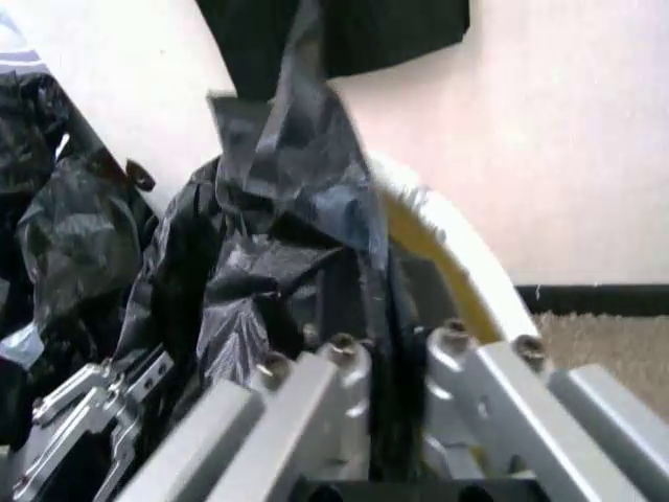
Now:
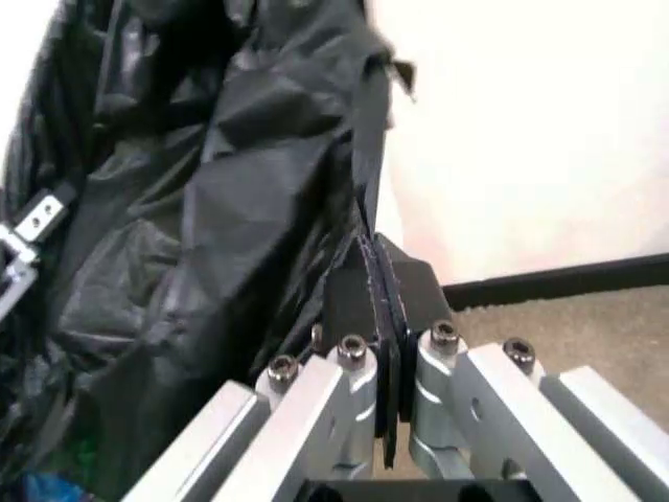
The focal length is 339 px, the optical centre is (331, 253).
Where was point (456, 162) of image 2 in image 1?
[574, 148]
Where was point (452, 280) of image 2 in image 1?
[557, 282]
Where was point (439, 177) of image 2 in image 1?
[549, 165]
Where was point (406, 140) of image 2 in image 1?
[509, 121]
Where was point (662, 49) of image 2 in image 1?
out of view
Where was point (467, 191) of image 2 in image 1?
[586, 183]
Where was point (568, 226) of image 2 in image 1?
out of view
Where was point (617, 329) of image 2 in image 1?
out of view
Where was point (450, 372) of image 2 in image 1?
on the gripper
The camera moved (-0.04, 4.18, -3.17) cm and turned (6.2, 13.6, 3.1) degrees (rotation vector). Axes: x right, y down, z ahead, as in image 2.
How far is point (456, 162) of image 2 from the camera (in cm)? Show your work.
In image 1: (574, 148)
Lens distortion: small, but non-square pixels can throw off triangulation
Estimated depth ≈ 50.9 cm
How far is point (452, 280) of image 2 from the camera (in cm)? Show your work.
In image 1: (557, 282)
Lens distortion: small
Without the rotation = (557, 282) rotated by (-6.2, -13.6, -3.1) degrees = (459, 305)
Disparity in y = 305 - 280 = 25 px
Pixels from centre = 305 - 253 = 52 px
Depth = (focal length × move down - pixels from centre × move ahead) / disparity = (339 × 4.18 - 52 × (-3.17)) / 25 = (1417.02 - (-164.84)) / 25 = 1581.86 / 25 = 63.3 cm
